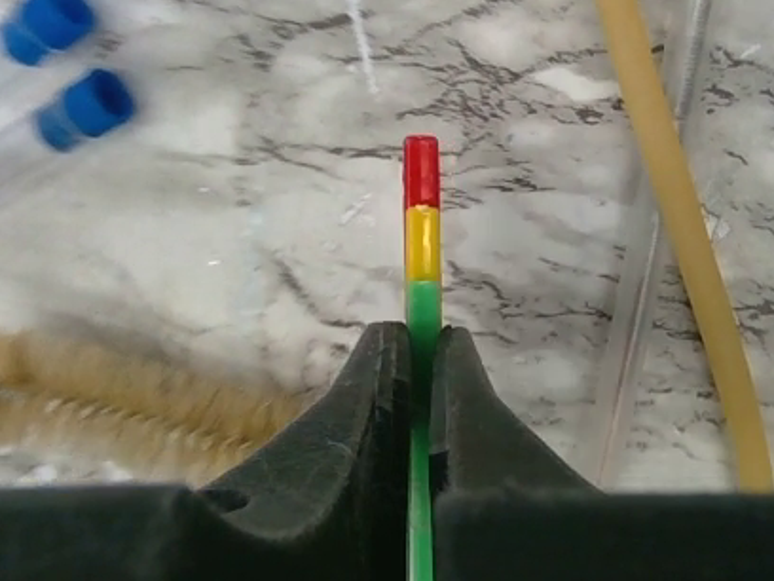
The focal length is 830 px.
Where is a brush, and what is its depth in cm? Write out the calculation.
Pixel: (63, 397)
Edges: (102, 458), (124, 354)
Span in the image = sqrt((124 - 102)^2 + (458 - 354)^2) = 106 px
Actual span ≈ 2.5 cm
Distance from the camera = focal length * actual span / span in the image = 830 * 2.5 / 106 = 19.6 cm
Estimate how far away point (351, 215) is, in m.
0.180
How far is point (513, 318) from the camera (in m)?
0.181
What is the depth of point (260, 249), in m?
0.187
